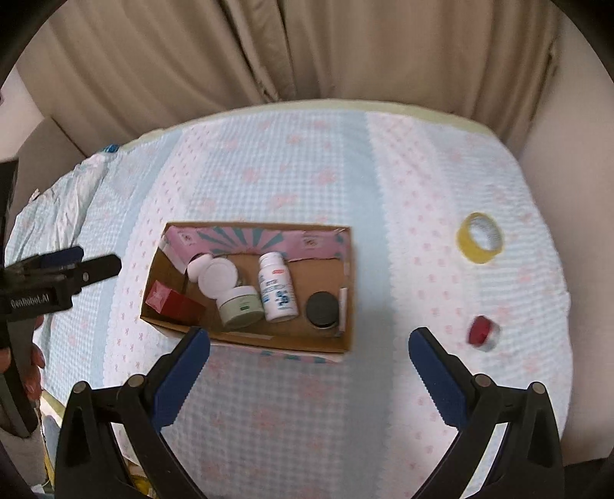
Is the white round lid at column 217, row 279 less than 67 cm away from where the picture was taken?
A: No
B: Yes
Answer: B: Yes
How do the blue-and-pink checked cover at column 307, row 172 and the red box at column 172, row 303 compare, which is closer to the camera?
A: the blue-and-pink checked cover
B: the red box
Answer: B: the red box
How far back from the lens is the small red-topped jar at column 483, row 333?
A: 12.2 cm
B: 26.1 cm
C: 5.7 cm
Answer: B: 26.1 cm
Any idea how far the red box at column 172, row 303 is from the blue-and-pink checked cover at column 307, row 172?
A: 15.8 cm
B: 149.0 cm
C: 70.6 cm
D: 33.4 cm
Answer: D: 33.4 cm
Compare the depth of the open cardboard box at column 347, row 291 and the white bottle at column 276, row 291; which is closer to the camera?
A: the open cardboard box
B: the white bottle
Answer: A: the open cardboard box
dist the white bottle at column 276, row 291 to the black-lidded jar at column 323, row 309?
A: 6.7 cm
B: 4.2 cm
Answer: A: 6.7 cm
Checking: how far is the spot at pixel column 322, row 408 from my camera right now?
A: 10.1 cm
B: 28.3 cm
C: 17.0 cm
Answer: B: 28.3 cm
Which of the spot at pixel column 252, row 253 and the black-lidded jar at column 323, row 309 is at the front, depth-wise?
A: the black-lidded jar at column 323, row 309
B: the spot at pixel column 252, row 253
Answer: A: the black-lidded jar at column 323, row 309
